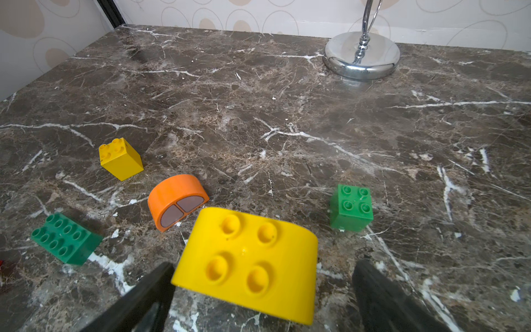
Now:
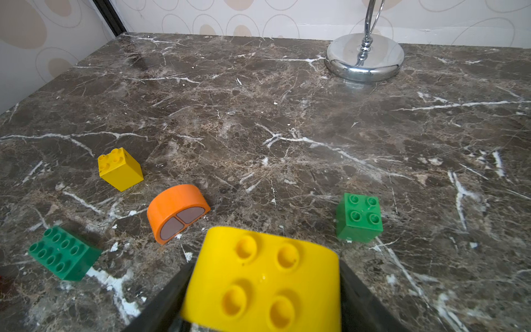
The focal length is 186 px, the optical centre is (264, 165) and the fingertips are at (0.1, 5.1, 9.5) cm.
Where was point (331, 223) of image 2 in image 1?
[325, 213]
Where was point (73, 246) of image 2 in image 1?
[75, 232]
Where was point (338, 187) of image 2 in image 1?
[333, 179]
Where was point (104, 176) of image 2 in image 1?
[105, 165]
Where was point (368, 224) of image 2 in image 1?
[359, 213]
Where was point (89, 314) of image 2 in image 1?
[91, 296]
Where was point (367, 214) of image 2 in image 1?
[359, 204]
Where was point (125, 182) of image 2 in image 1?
[125, 172]
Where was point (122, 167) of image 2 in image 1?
[123, 156]
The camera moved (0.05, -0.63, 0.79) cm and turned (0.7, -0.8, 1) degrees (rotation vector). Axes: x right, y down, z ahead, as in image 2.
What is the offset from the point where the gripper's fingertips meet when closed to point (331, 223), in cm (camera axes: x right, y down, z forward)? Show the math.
Match in image 1: (325, 213)
Lens distortion: small
Corrected for the turn = (325, 213) rotated by (-0.7, 0.8, -1) degrees = (329, 215)
Shift in y = 215 - 223 = -8 px, too small to triangulate
Depth ≈ 21.0 cm
Right of the camera ≈ 7.5 cm
Down from the camera ≈ 6.1 cm
Offset = (right, down, depth) - fingertips = (7.5, 6.1, 21.0) - (0.1, 5.1, 9.5) = (7.4, 1.0, 11.5) cm
Would the fingertips close on that exact spot? no
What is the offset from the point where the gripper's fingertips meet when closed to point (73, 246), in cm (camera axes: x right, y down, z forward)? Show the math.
Match in image 1: (75, 232)
Lens distortion: small
Corrected for the turn = (75, 232) rotated by (-0.7, 0.8, -1) degrees = (81, 237)
Shift in y = 237 - 246 = -9 px, too small to triangulate
Depth ≈ 19.6 cm
Right of the camera ≈ -20.2 cm
Down from the camera ≈ 8.0 cm
Offset = (right, down, depth) - fingertips = (-20.2, 8.0, 19.6) - (0.1, 5.1, 9.5) = (-20.3, 2.9, 10.1) cm
Would the fingertips close on that exact spot? no
